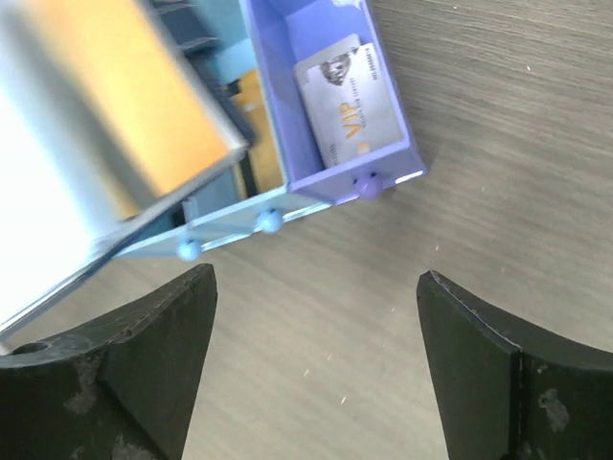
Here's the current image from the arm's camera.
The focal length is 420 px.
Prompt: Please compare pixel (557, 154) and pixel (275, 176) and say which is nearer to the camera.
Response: Pixel (557, 154).

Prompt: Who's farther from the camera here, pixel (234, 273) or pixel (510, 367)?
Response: Pixel (234, 273).

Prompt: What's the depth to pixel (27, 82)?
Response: 15.3 centimeters.

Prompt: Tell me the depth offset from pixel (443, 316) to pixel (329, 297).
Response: 19.9 centimeters.

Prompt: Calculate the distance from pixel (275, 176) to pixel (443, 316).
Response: 22.4 centimeters.

